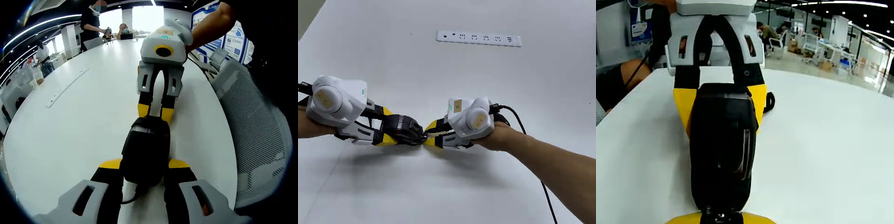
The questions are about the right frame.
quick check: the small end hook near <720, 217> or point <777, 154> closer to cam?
The small end hook near <720, 217>

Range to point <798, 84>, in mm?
About 435 mm

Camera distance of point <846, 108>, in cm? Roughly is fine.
About 35 cm

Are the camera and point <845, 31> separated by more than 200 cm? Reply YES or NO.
YES

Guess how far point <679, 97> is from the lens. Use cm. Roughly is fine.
About 14 cm

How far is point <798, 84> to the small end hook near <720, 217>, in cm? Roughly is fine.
About 40 cm

